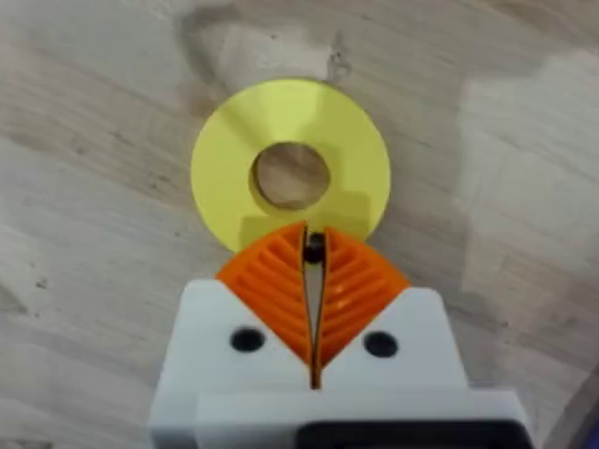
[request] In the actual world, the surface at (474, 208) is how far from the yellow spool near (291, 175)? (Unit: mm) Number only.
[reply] 91
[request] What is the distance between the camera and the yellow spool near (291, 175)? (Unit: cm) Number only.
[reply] 21.8
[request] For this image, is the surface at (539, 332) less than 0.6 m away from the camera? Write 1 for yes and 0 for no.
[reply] 1
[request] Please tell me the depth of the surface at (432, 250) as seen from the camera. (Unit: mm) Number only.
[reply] 231
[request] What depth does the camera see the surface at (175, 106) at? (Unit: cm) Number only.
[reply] 21.1
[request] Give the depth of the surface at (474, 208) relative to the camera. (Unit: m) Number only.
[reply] 0.223
